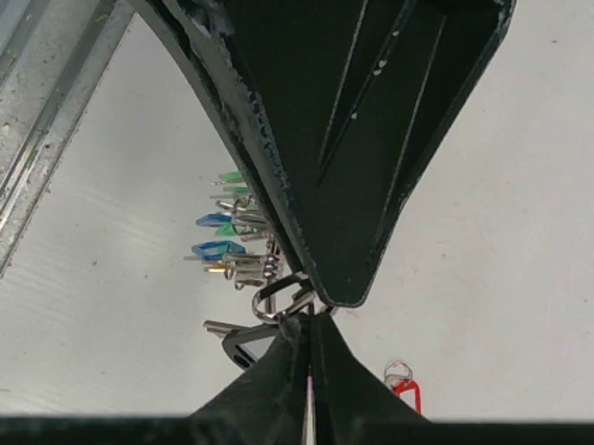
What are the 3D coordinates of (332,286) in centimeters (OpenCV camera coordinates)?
(0.9, 1.6, 13.7)

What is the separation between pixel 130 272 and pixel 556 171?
1.077 ft

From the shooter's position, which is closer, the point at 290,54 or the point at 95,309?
the point at 290,54

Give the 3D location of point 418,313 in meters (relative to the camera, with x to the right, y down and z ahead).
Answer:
(0.087, 0.065, 0.385)

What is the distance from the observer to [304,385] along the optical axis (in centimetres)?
9.5

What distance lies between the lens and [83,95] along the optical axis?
318mm

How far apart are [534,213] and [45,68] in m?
0.350

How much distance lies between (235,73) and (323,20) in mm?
24

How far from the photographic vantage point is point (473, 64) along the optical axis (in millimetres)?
122

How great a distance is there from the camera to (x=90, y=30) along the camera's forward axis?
0.320m

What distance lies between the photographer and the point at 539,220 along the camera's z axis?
0.422m

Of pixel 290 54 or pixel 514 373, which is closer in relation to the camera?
pixel 290 54

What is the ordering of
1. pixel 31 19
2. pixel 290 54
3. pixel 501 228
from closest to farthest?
pixel 290 54 → pixel 31 19 → pixel 501 228

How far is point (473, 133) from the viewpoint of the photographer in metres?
0.402

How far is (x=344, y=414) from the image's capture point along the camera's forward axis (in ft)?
0.253

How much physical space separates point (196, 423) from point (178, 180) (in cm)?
30.7

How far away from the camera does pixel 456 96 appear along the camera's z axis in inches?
4.89

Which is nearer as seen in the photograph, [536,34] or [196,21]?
[196,21]

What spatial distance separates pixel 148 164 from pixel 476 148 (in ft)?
0.764

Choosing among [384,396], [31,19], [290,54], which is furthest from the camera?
[31,19]

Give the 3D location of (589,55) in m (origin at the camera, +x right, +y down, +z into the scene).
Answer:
(0.236, -0.134, 0.440)

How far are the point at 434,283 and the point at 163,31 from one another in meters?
0.308

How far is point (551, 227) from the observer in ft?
1.396
